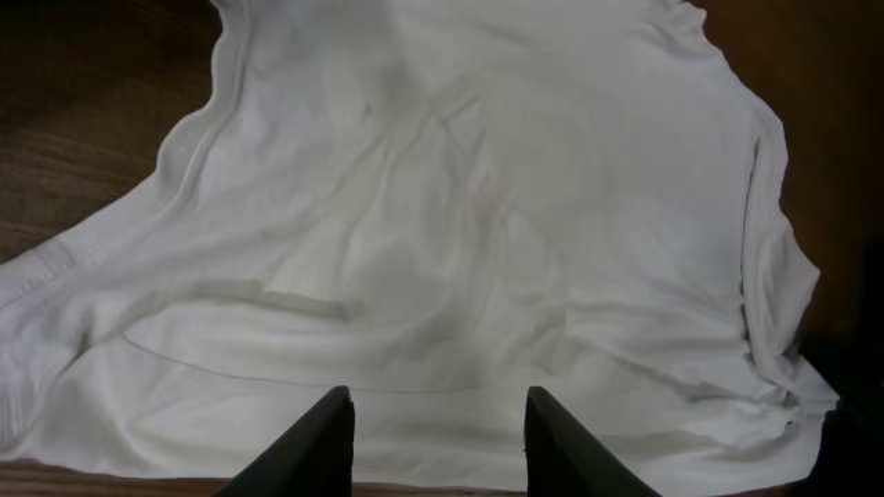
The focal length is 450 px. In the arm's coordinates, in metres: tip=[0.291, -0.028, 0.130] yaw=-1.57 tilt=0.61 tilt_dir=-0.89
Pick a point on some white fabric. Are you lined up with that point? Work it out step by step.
White fabric: at (452, 216)
Spot straight below the gripper: (301, 295)
Error right in the picture ≈ 0.085 m
Error up in the picture ≈ 0.039 m
Picture right, in the arm's axes = (cos(yaw), sin(yaw)) = (cos(-1.57), sin(-1.57)) = (0.001, -1.000)
Picture up, in the arm's axes = (-sin(yaw), cos(yaw)) = (1.000, 0.001)
Move = error right * picture right + error up * picture up = 0.085 * (0.001, -1.000) + 0.039 * (1.000, 0.001) = (0.039, -0.085) m
Goal = tip + move = (0.291, -0.028) + (0.039, -0.085) = (0.330, -0.113) m
Distance to move = sqrt(0.039^2 + (-0.085)^2) = 0.094 m
Lined up (within 0.02 m)? 0.094 >= 0.02, so no
